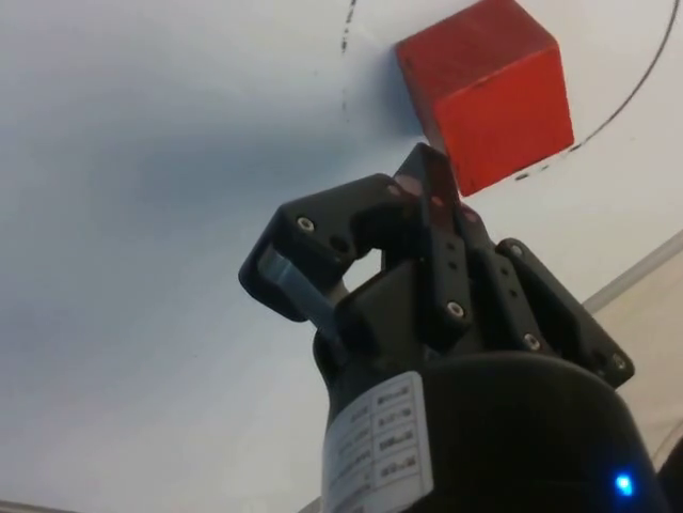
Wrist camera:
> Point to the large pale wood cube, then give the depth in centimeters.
no large pale wood cube in view
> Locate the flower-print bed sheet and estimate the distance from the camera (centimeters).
no flower-print bed sheet visible
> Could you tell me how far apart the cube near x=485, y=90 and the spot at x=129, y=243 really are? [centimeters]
18.6
